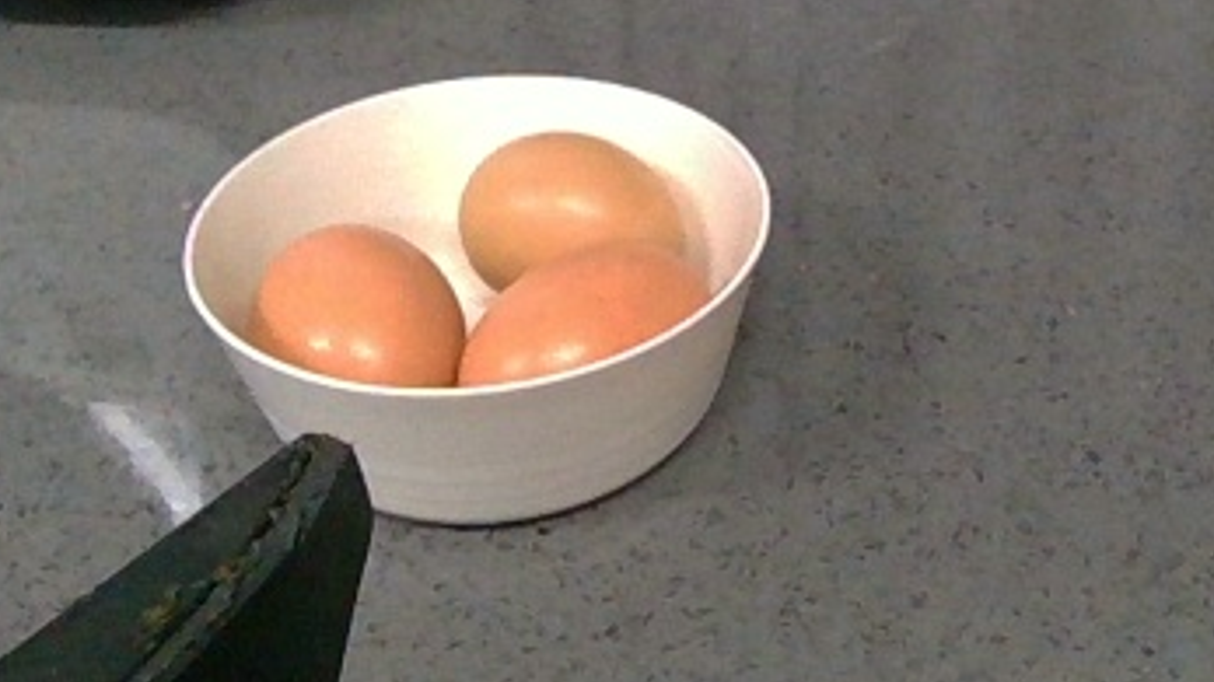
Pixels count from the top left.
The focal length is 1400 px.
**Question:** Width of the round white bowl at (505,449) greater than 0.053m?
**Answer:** yes

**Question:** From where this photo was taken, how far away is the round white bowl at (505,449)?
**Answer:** 10.0in

